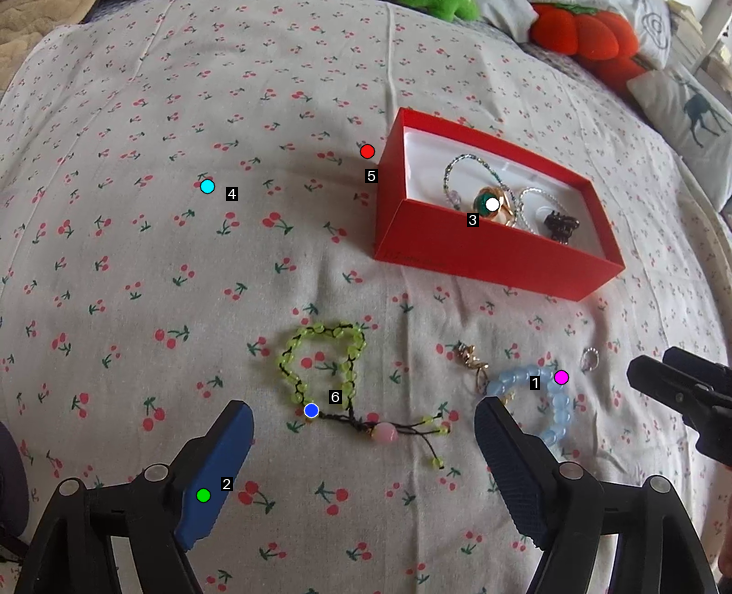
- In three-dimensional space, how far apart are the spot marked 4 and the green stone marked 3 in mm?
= 182
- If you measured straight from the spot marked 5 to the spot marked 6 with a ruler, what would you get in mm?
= 196
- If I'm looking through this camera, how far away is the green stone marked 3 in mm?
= 186
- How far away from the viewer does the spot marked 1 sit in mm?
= 204
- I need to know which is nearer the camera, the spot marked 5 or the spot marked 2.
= spot marked 2
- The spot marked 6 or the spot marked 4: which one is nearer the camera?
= spot marked 6
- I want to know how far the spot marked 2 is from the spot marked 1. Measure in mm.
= 224
